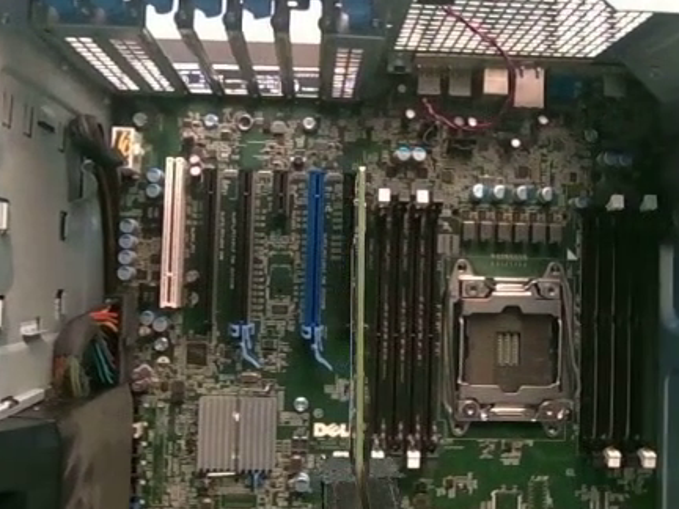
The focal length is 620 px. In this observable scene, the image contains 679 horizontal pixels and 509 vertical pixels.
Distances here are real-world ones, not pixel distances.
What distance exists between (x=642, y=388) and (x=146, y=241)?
30.7 cm

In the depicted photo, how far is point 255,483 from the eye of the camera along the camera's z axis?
36.1 centimetres

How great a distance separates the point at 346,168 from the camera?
0.370m

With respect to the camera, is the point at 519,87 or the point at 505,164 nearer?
the point at 519,87

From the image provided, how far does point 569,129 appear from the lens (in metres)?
0.377

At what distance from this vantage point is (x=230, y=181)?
367mm

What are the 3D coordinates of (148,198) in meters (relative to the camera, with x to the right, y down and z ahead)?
(-0.113, -0.033, 0.363)

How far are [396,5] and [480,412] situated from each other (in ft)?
0.757

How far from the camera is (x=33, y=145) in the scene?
26.8 cm

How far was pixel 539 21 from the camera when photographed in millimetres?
291

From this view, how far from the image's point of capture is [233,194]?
0.367 metres

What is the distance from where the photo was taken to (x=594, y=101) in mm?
378

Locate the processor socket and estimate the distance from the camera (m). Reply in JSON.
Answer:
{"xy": [506, 349], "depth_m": 0.369}

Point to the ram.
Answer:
(360, 311)

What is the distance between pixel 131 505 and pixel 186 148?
0.691 feet

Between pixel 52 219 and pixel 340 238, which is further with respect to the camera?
pixel 340 238

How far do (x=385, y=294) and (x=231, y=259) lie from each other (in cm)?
9.3

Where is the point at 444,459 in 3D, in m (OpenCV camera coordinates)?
(0.061, 0.121, 0.368)

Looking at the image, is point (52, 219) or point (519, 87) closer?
point (52, 219)
